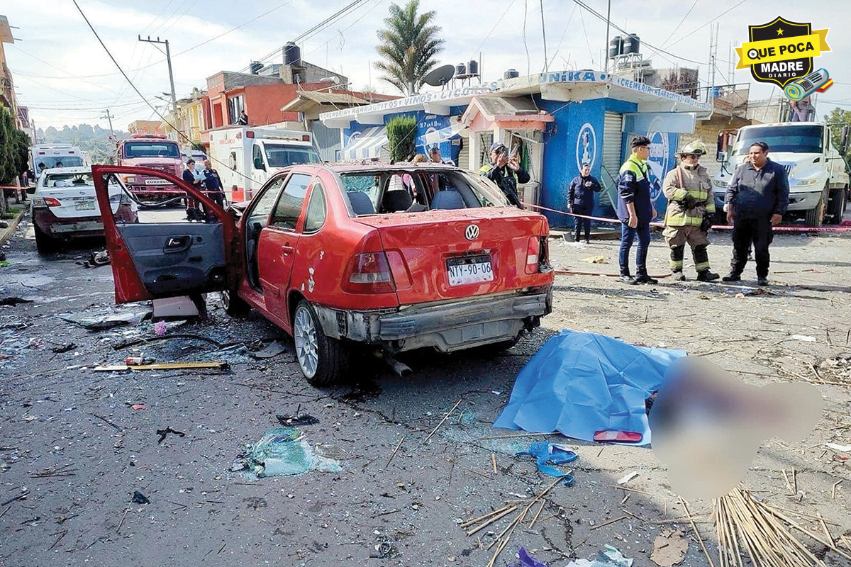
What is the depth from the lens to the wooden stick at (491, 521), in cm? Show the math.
Edges: (466, 535), (517, 505)
Physical span parallel to the image plane ≈ 27.5 cm
Span in pixels = sqrt((517 - 466)^2 + (535 - 505)^2) = 59 px
Focal length ≈ 570 px
Distance = focal length * physical span / span in pixels = 570 * 27.5 / 59 = 265.7 cm
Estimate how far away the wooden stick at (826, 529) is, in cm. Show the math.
Edges: (817, 513), (833, 545)
Physical span parallel to the image plane ≈ 15.8 cm
Span in pixels = sqrt((833 - 817)^2 + (545 - 513)^2) = 36 px
Distance = focal length * physical span / span in pixels = 570 * 15.8 / 36 = 250.2 cm
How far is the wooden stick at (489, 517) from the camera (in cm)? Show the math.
Edges: (462, 528), (517, 507)
Physical span parallel to the image plane ≈ 28.0 cm
Span in pixels = sqrt((517 - 462)^2 + (528 - 507)^2) = 59 px
Distance = focal length * physical span / span in pixels = 570 * 28.0 / 59 = 270.5 cm
